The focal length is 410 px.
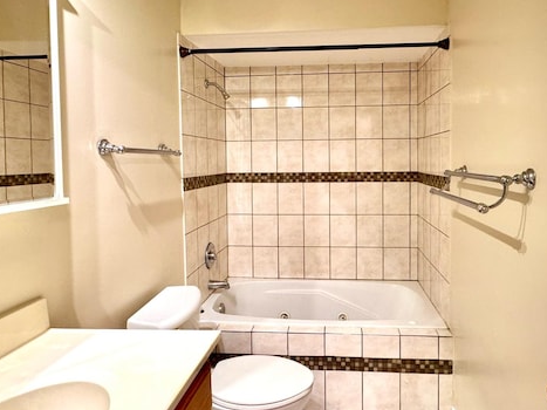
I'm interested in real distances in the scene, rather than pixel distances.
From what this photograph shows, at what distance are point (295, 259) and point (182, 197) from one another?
1200 mm

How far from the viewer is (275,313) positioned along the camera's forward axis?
3.10 meters

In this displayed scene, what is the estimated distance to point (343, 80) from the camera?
3.04 meters

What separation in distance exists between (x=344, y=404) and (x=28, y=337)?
1.65m

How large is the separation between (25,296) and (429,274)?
2.21 m

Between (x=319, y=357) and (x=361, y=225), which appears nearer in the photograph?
(x=319, y=357)

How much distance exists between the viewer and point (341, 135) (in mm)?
3083

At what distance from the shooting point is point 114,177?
170cm

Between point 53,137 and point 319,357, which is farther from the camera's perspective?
point 319,357

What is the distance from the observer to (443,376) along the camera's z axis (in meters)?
2.15

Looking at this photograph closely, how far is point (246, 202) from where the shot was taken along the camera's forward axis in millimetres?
3264

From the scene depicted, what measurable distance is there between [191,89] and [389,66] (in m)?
1.44

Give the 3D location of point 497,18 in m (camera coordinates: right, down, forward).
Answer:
(0.81, -0.68, 1.44)

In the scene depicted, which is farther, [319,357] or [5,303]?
[319,357]

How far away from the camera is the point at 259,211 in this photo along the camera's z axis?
3.26m

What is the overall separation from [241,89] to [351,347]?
203cm

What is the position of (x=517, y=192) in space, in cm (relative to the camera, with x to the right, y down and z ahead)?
(78, -4, 126)

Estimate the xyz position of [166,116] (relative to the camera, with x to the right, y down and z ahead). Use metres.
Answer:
(-0.54, -0.45, 2.19)

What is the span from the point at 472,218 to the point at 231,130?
201 centimetres

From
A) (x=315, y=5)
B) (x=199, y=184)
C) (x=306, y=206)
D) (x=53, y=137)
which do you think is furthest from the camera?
(x=306, y=206)

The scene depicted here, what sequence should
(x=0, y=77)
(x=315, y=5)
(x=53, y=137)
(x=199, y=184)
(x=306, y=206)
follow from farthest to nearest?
(x=306, y=206)
(x=199, y=184)
(x=315, y=5)
(x=53, y=137)
(x=0, y=77)

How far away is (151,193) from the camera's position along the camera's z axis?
6.59 feet

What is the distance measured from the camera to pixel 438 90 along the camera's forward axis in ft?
7.57
